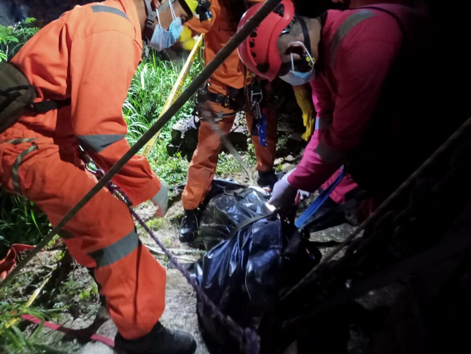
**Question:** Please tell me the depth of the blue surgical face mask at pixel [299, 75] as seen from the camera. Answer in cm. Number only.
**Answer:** 142.4

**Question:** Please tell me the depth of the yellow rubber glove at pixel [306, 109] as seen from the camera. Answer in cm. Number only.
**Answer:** 224.3

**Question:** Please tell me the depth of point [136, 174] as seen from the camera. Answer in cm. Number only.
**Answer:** 133.8

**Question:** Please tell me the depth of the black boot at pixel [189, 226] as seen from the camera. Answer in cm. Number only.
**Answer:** 219.4

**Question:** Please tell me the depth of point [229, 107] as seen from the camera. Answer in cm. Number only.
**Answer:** 214.3

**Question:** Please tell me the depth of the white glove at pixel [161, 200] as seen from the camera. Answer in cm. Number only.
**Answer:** 148.0

